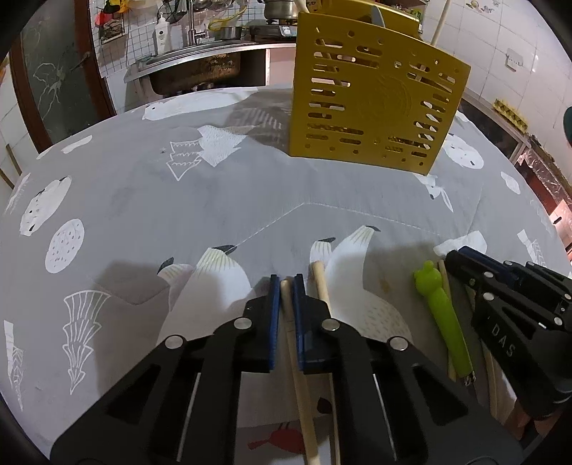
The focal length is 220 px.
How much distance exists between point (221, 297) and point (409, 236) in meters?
0.135

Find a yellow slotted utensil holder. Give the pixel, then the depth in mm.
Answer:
(375, 107), 150 mm

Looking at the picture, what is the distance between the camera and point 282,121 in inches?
9.09

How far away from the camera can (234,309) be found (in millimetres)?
114

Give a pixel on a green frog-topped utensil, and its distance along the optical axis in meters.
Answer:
[445, 315], 0.099 meters

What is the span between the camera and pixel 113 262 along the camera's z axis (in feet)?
0.398

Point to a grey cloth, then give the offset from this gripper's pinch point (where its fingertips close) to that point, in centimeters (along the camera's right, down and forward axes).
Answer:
(179, 200), offset (-8.2, -5.6, 2.6)

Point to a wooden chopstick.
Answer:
[299, 376]

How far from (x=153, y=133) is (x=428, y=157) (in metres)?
0.309

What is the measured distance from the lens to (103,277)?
0.374 ft

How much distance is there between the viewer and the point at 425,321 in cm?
10.9

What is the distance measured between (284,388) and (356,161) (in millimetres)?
190

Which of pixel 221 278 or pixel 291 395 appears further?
pixel 221 278

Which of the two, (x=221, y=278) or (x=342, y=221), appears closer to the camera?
(x=221, y=278)

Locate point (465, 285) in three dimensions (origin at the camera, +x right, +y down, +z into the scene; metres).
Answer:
(0.137, 0.044, 0.122)

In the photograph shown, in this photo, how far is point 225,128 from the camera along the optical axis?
0.218 m

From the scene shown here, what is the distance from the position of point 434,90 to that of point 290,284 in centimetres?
19.0

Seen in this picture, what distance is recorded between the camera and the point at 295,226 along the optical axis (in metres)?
0.148

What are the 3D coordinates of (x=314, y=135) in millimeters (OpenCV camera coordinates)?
(25, -80, 179)

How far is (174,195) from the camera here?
15.9cm

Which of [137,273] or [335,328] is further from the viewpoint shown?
[137,273]
